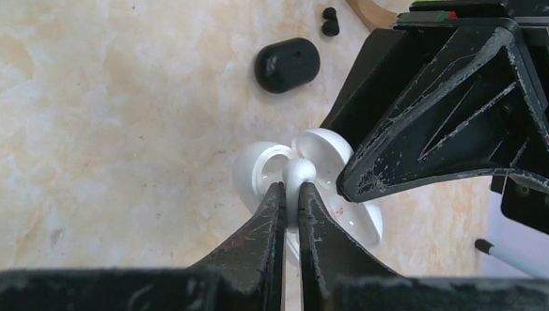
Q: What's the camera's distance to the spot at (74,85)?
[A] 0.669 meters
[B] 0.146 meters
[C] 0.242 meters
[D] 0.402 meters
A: C
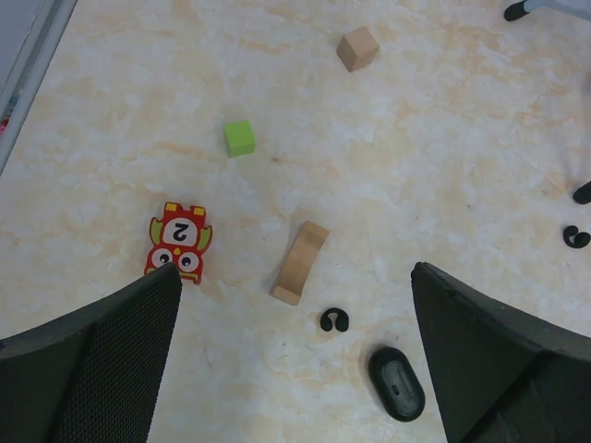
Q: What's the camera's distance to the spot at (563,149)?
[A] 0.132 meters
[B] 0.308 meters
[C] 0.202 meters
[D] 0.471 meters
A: D
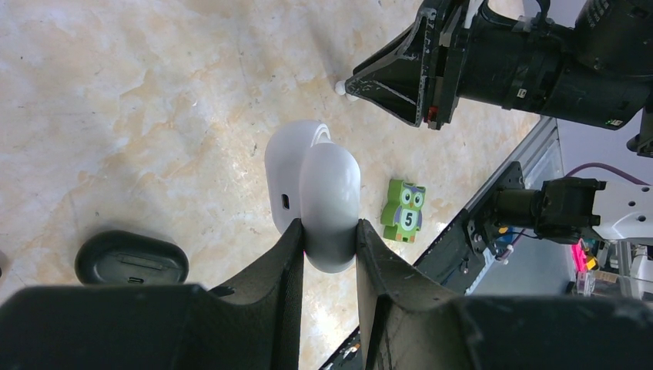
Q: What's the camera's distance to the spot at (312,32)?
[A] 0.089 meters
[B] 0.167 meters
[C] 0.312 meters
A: C
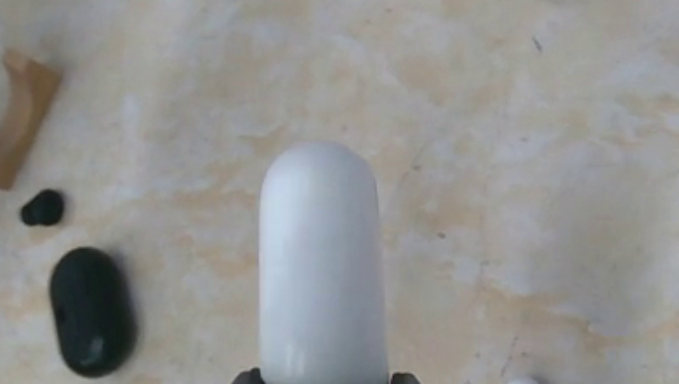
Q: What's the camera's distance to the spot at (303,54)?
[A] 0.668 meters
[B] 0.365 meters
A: B
